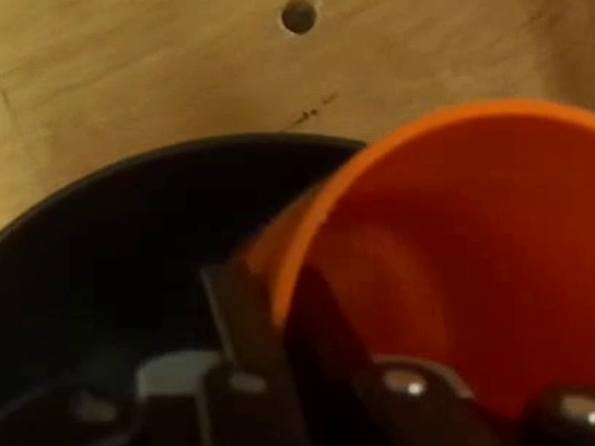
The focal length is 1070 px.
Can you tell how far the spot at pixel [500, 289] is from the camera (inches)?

8.9

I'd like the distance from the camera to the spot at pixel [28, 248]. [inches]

8.6

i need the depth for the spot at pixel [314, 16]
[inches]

11.5

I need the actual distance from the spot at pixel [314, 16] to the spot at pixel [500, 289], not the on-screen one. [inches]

4.0

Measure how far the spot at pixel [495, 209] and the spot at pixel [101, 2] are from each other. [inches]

5.0

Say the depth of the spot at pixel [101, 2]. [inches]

11.3

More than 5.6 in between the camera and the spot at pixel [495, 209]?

yes

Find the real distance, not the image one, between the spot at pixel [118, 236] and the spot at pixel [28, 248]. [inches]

0.8

